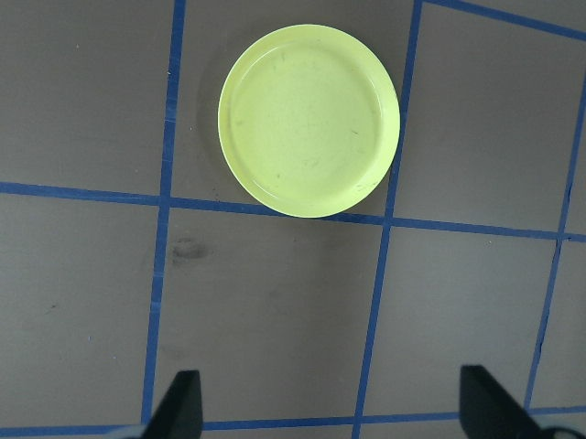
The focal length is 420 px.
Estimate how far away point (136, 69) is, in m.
0.386
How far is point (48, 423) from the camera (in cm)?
41.6
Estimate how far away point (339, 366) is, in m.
0.484
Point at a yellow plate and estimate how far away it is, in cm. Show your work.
Location: (308, 112)
Edges: (308, 25), (308, 217)
Size in the image = 217 - 25 = 192 px
Actual size ~ 18.6 cm
Depth = focal length * actual size / size in the image = 420 * 18.6 / 192 = 40.7 cm
